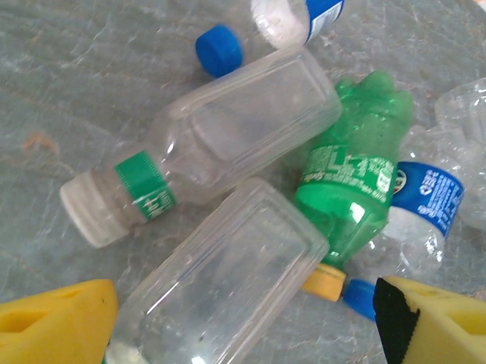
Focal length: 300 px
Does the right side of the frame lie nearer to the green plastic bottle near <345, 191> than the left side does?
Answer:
yes
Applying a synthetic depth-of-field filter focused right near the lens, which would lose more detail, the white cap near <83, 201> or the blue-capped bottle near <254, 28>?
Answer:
the blue-capped bottle
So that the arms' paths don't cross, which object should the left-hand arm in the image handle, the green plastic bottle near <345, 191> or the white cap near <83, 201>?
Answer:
the white cap
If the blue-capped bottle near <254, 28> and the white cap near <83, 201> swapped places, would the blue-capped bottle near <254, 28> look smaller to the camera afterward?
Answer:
no
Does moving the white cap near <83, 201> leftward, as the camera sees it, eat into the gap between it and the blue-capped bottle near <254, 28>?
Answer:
no
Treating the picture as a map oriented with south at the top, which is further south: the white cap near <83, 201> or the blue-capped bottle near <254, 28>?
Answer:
the blue-capped bottle
